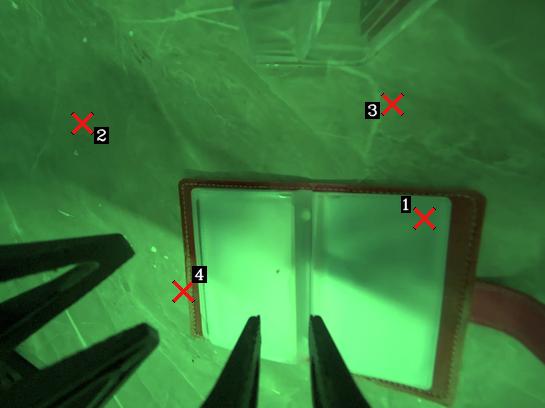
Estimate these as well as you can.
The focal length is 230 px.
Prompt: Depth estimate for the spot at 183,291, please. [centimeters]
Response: 17.1

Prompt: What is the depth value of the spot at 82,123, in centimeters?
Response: 17.1

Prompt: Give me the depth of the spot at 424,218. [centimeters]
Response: 10.8

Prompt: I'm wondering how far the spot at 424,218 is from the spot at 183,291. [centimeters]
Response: 16.0

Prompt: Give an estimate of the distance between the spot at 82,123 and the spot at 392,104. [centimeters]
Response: 20.4

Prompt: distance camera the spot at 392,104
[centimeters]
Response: 10.3

